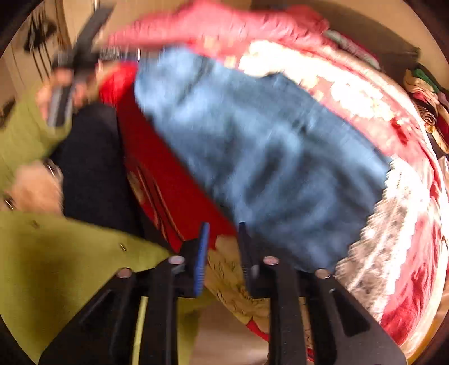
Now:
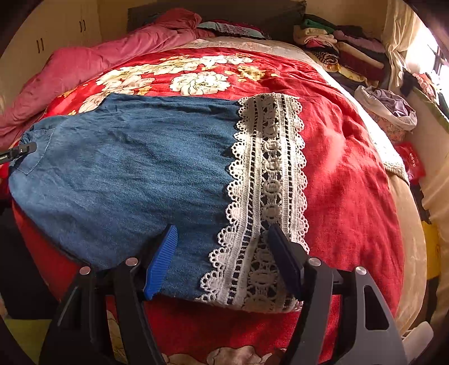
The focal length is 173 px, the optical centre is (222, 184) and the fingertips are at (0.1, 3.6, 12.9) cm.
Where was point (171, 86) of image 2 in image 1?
[330, 94]
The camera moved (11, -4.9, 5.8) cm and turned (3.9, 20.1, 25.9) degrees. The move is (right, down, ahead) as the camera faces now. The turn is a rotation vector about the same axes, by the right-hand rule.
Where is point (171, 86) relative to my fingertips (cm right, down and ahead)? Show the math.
Match in image 1: (330, 94)
Lens distortion: too large to triangulate
Depth by eye ≈ 25.4 cm
Right of the camera ≈ -8.8 cm
Down from the camera ≈ -17.1 cm
Offset = (right, down, depth) − fingertips = (-8.8, -17.1, 25.4) − (0.1, 3.6, 12.9) = (-8.9, -20.7, 12.5) cm
Between the fingers? no
